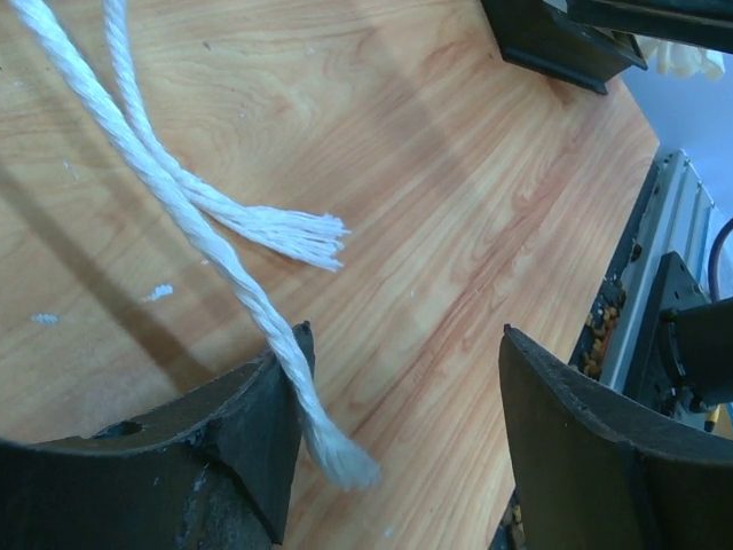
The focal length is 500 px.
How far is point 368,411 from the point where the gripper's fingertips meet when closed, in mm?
32

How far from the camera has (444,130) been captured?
0.803 ft

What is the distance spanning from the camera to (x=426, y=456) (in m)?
0.170

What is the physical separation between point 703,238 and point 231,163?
48.0 centimetres

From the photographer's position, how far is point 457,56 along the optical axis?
0.277 metres

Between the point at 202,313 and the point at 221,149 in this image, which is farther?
the point at 221,149

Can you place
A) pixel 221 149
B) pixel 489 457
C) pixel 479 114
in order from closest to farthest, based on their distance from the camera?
pixel 221 149 → pixel 489 457 → pixel 479 114

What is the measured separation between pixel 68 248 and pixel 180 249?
0.088 feet

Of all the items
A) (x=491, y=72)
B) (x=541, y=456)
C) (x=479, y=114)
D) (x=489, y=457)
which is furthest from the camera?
(x=491, y=72)

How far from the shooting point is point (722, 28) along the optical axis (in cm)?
10.8

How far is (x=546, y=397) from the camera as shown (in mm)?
96

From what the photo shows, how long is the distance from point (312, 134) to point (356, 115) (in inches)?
1.13

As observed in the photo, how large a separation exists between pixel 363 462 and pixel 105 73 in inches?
5.43

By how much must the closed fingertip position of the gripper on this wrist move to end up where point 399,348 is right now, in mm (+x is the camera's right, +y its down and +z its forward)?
(0, 8, 31)

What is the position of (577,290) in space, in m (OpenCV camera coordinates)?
(0.121, 0.009, 0.272)

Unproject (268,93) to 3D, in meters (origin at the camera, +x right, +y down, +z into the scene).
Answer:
(-0.035, -0.066, 0.183)

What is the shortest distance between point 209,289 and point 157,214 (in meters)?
0.025

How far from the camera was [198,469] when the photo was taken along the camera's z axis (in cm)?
6.9

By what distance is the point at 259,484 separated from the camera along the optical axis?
9.6cm

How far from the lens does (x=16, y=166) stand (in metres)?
0.127

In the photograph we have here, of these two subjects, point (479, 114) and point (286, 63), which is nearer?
point (286, 63)

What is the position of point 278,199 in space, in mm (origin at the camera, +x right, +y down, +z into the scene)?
(-29, -25, 170)

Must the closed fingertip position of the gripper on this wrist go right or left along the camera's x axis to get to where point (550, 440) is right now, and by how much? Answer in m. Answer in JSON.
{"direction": "right", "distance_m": 0.024}

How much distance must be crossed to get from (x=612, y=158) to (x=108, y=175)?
360mm

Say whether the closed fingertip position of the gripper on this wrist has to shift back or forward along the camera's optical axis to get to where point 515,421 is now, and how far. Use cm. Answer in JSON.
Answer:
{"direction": "back", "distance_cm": 2.5}

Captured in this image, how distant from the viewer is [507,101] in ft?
0.974
